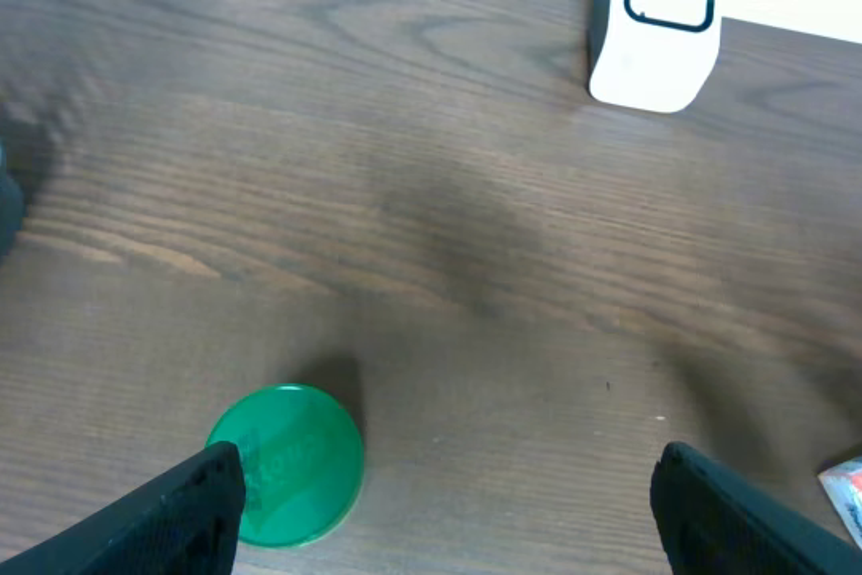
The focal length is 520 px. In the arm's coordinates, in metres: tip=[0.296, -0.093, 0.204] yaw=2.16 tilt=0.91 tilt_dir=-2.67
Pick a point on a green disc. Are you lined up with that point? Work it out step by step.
Green disc: pixel (289, 428)
Where the gripper would land, going straight down: (383, 511)
Offset right in the image: about -0.044 m
Offset up in the image: about 0.027 m
Image right, in the arm's axes = (cos(yaw), sin(yaw)) = (cos(2.16), sin(2.16)) = (-0.556, 0.831)
Image up, in the arm's axes = (-sin(yaw), cos(yaw)) = (-0.831, -0.556)
Move = offset right * image right + offset up * image up = -0.044 * (-0.556, 0.831) + 0.027 * (-0.831, -0.556) = (0.002, -0.052) m
Target = tip + move = (0.296, -0.093) + (0.002, -0.052) = (0.298, -0.145) m
Distance to move = sqrt(0.002^2 + (-0.052)^2) = 0.052 m
Lined up (within 0.02 m)? 0.052 >= 0.02, so no
